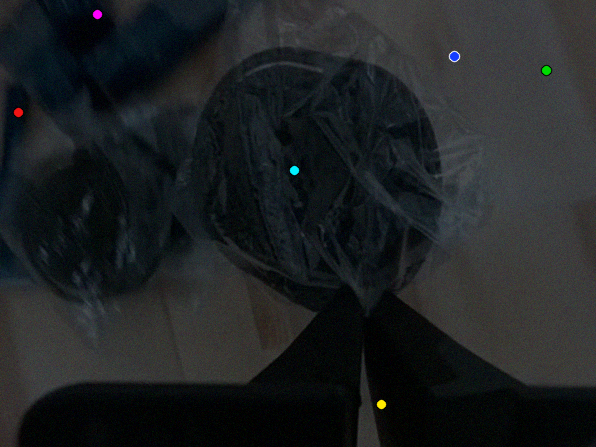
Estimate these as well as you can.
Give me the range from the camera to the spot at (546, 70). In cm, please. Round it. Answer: Maybe 19 cm.
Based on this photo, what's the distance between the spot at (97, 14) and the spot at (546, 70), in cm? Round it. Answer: About 22 cm, straight-line.
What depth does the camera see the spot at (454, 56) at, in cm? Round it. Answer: The depth is 20 cm.
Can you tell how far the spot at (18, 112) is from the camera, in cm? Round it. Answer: Approximately 25 cm.
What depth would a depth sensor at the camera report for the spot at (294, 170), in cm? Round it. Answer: Its depth is about 11 cm.
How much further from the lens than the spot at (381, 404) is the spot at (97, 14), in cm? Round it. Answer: Approximately 14 cm.
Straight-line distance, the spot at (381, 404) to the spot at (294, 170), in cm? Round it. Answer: That's roughly 6 cm.
